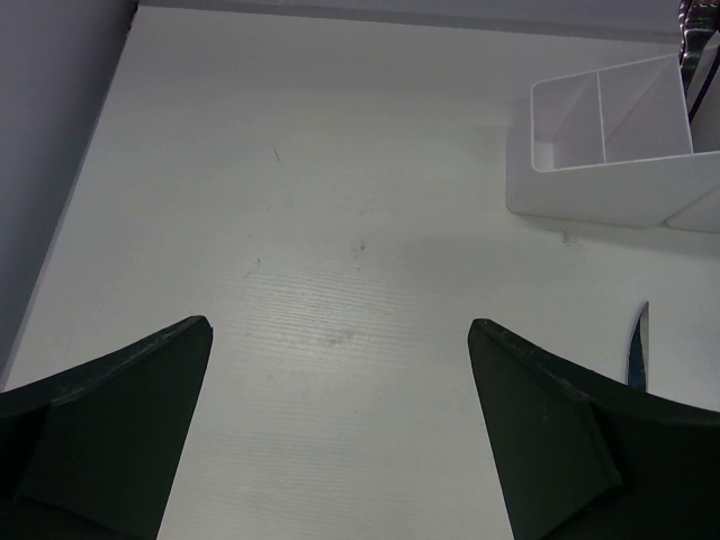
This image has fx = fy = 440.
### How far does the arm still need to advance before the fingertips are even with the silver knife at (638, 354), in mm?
~103 mm

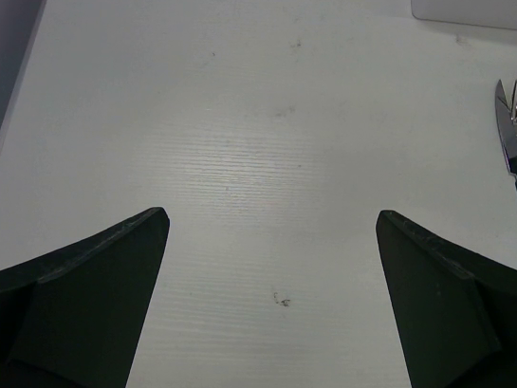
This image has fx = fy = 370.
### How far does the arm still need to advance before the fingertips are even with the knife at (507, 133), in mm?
~203 mm

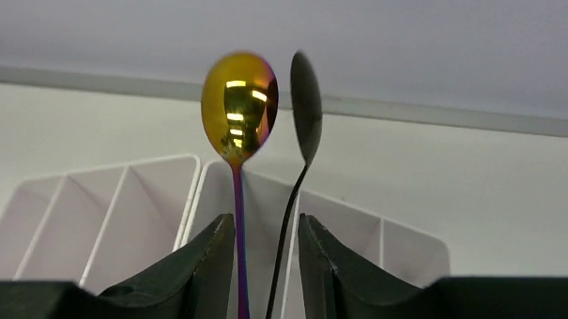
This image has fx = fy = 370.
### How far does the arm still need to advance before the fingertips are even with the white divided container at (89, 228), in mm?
~47 mm

